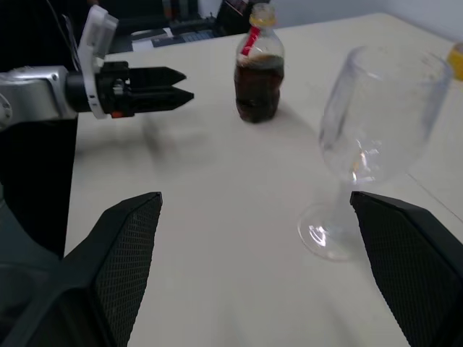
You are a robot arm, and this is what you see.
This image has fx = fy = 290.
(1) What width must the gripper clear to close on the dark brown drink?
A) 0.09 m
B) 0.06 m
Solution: B
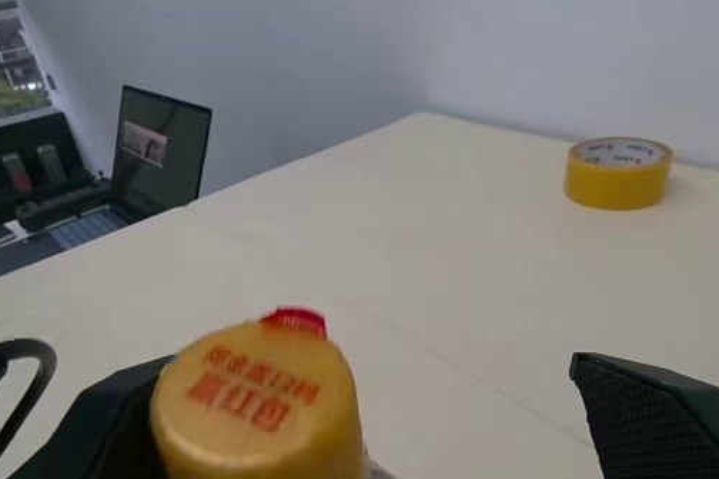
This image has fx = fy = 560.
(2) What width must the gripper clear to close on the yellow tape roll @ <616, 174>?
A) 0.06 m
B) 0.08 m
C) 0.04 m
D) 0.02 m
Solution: B
